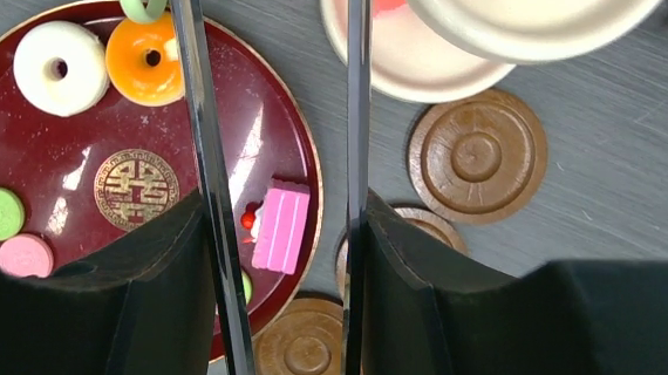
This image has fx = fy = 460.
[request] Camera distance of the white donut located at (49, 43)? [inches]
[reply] Approximately 13 in.
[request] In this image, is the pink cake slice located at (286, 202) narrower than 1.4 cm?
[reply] No.
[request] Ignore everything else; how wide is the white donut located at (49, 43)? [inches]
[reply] Approximately 3 in.
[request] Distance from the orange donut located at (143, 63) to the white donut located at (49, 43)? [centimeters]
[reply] Approximately 7 cm.
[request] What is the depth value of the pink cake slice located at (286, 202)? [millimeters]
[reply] Approximately 345 mm.
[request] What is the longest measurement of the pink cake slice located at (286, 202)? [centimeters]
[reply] Approximately 7 cm.
